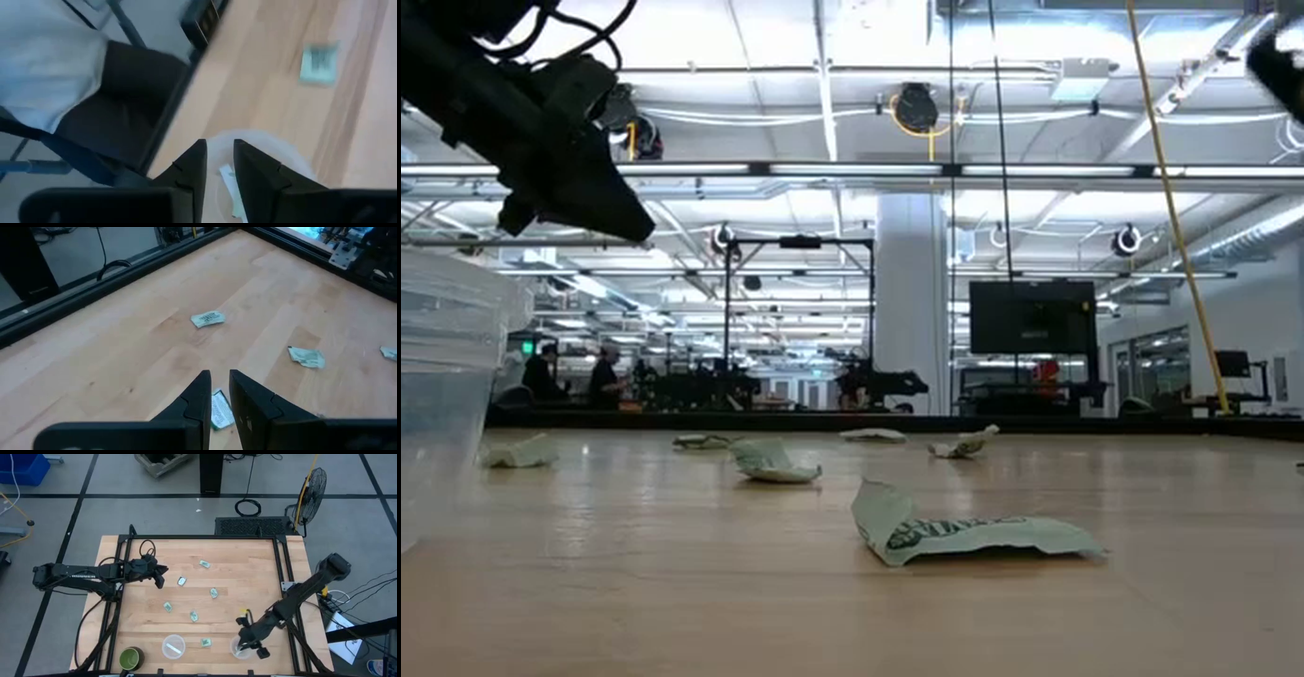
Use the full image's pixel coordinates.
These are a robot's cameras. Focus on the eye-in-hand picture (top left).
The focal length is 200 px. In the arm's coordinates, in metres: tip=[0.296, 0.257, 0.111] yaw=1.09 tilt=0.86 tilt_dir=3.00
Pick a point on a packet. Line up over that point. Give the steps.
Packet: at (229, 180)
Spot straight below the gripper: (249, 174)
Gap right in the picture ≈ -0.020 m
Gap up in the picture ≈ -0.005 m
Picture right, in the arm's axes = (cos(yaw), sin(yaw)) = (cos(1.09), sin(1.09)) = (0.462, 0.887)
Picture up, in the arm's axes = (-sin(yaw), cos(yaw)) = (-0.887, 0.462)
Move = gap right × picture right + gap up × picture up = -0.020 × (0.462, 0.887) + (-0.005) × (-0.887, 0.462) = (-0.005, -0.020) m
New position = tip + move = (0.296, 0.257) + (-0.005, -0.020) = (0.291, 0.237) m
Distance to move = √((-0.005)² + (-0.020)²) = 0.021 m
Already lined up (within 0.02 m)? 0.021 ≥ 0.02, so no
